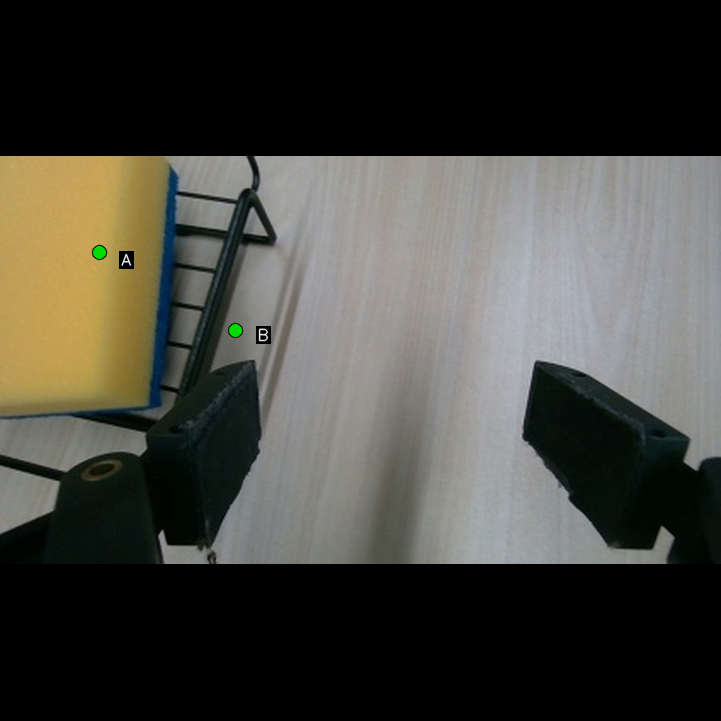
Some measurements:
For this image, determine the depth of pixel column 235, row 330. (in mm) about 186mm
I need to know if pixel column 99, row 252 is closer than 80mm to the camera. no
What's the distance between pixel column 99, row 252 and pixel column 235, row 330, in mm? about 70mm
